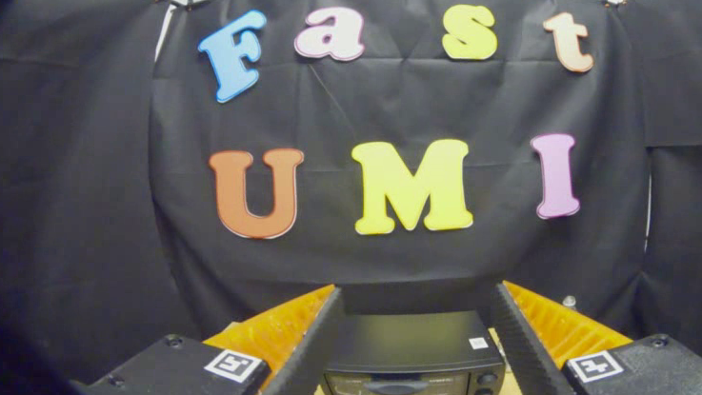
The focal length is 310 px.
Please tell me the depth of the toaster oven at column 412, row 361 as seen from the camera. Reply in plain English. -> Approximately 445 millimetres.
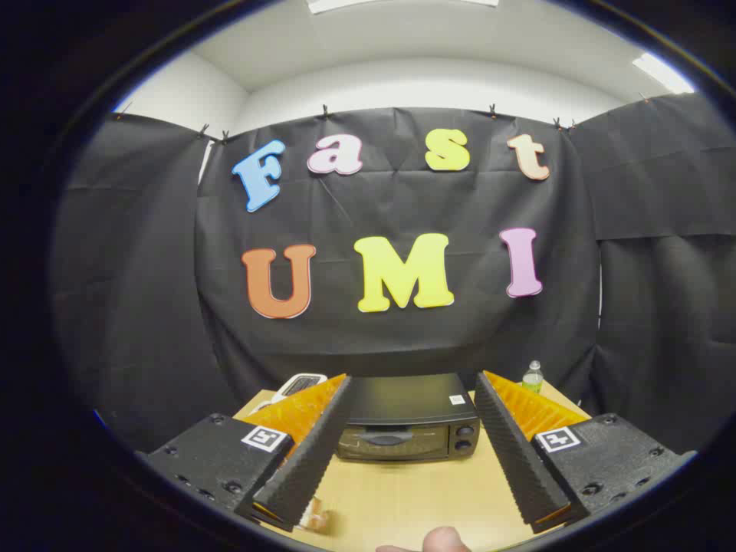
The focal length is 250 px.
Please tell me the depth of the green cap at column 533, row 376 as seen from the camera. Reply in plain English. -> Approximately 496 millimetres.
